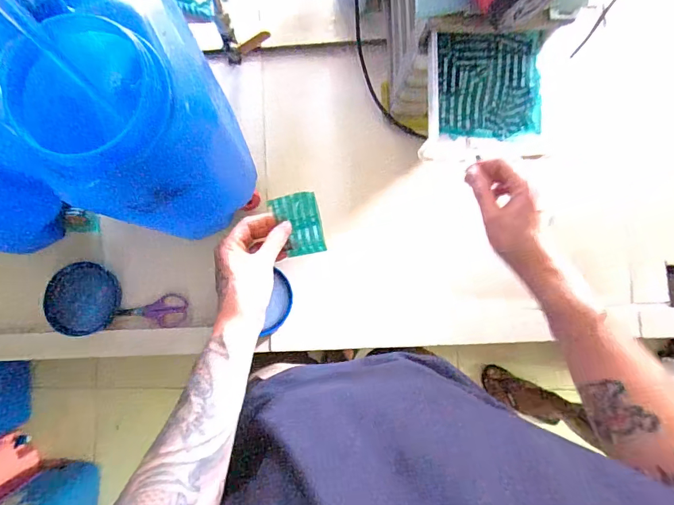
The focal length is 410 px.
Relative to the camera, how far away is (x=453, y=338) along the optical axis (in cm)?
68.8

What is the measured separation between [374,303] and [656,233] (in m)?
0.87

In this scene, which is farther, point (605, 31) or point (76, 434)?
point (76, 434)

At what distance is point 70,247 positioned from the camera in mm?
661

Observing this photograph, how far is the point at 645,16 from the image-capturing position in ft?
3.57

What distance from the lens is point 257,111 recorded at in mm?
712

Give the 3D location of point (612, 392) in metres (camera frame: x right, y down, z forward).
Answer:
(0.230, 0.118, 0.366)

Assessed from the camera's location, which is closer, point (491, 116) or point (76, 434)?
point (491, 116)

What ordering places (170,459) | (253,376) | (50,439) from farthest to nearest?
(50,439) > (253,376) > (170,459)

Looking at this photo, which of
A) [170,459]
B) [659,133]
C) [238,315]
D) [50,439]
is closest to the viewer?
[170,459]

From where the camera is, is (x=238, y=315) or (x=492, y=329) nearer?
(x=238, y=315)

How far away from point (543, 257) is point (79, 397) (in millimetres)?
1500

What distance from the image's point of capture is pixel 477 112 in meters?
0.50

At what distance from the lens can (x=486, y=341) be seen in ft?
2.19

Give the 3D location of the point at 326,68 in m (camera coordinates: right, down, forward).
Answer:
(-0.021, -0.325, 0.725)

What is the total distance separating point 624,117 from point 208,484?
52.89 inches

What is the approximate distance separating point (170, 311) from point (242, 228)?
34.0 cm

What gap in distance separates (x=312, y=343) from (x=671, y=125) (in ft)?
3.52

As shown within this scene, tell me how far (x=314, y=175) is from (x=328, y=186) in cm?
3.1

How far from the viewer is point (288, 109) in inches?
28.40

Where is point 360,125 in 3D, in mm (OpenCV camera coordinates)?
(38, -220, 720)

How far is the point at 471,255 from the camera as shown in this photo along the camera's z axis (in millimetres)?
672

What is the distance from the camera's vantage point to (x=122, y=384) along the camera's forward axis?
1.44 meters
